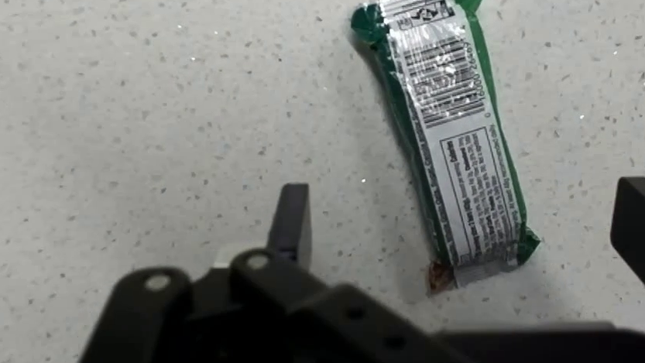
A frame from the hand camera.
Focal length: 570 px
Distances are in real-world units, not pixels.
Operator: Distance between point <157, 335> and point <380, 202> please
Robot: approximately 16.3 cm
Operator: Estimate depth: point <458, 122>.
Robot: approximately 21.8 cm
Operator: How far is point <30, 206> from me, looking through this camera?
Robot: approximately 25.4 cm
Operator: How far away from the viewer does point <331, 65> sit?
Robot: approximately 23.8 cm
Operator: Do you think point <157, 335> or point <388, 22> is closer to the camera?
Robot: point <157, 335>
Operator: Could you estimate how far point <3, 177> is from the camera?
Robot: approximately 25.1 cm
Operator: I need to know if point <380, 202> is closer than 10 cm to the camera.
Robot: no
